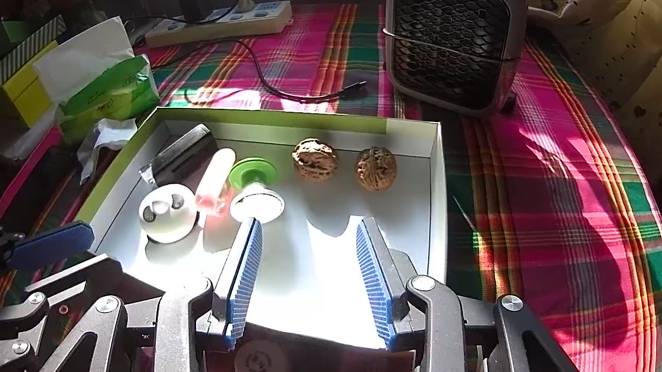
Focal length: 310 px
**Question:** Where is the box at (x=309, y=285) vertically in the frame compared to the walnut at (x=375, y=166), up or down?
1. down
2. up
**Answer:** 1. down

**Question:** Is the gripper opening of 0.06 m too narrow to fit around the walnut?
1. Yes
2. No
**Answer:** 2. No

